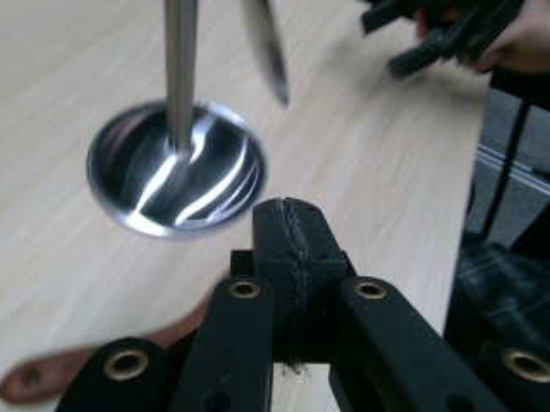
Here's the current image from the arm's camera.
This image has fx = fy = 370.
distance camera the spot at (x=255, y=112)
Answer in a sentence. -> The spot at (x=255, y=112) is at a depth of 14.4 in.
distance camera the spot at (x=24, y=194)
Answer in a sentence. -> The spot at (x=24, y=194) is at a depth of 10.4 in.
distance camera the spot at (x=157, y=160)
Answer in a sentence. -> The spot at (x=157, y=160) is at a depth of 11.7 in.
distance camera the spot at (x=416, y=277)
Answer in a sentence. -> The spot at (x=416, y=277) is at a depth of 11.8 in.
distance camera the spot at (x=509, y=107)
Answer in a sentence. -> The spot at (x=509, y=107) is at a depth of 64.6 in.
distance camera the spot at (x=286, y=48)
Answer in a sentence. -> The spot at (x=286, y=48) is at a depth of 17.2 in.
